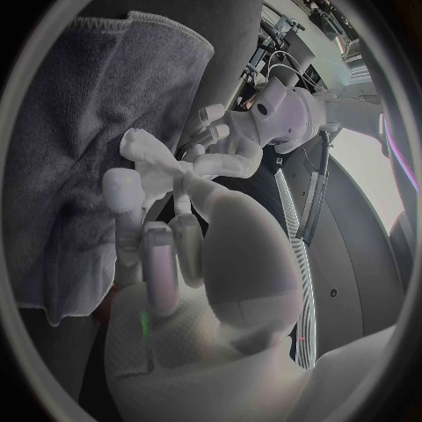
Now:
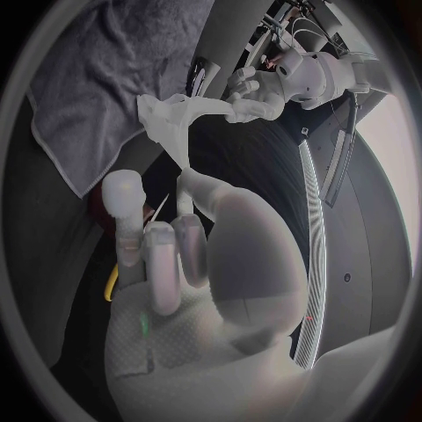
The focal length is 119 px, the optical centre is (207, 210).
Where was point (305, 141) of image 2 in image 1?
[280, 170]
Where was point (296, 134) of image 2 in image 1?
[271, 165]
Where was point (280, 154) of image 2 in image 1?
[257, 189]
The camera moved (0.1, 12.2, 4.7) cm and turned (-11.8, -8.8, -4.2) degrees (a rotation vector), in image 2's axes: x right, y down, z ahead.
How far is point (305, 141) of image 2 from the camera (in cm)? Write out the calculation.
Match in image 1: (280, 170)
Lens distortion: too large to triangulate
Depth by eye ≈ 171.6 cm
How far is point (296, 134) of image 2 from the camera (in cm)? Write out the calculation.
Match in image 1: (271, 165)
Lens distortion: too large to triangulate
Depth by eye ≈ 174.3 cm
